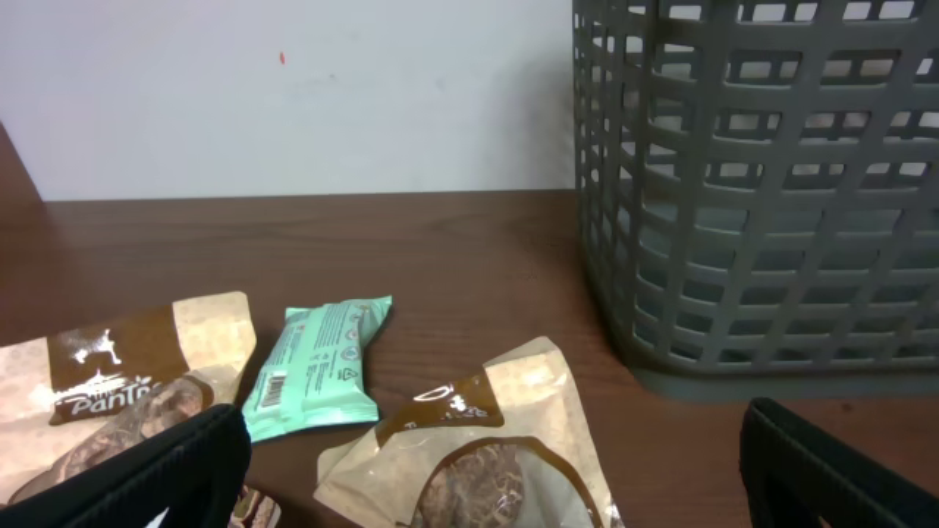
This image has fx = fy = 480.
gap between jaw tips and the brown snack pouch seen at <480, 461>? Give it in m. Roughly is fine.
The distance from the fingertips to the brown snack pouch seen at <480, 461> is 0.15 metres.

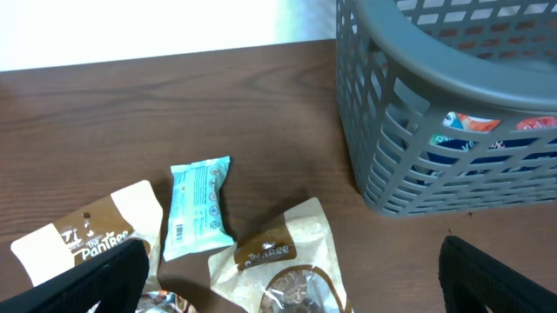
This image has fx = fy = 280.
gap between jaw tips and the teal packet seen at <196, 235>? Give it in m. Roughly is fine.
The distance from the fingertips to the teal packet seen at <196, 235> is 0.27 metres.

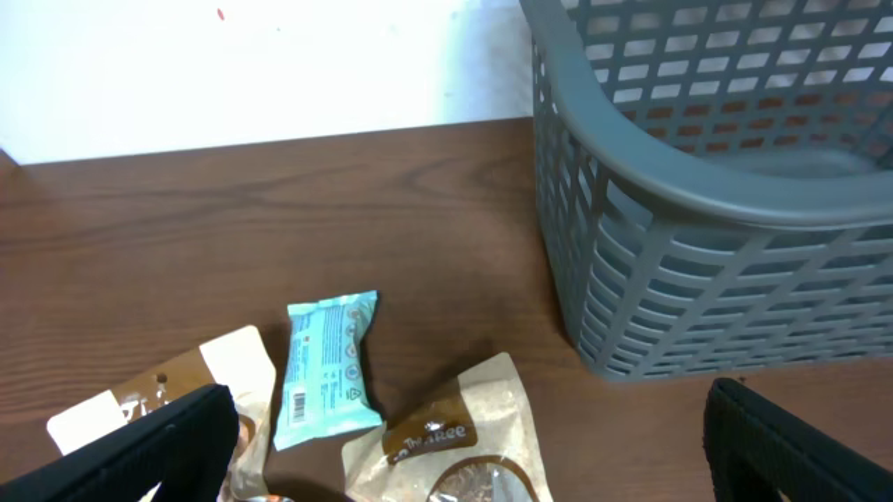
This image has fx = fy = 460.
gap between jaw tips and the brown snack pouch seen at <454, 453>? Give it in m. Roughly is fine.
The distance from the fingertips to the brown snack pouch seen at <454, 453> is 0.25 metres.

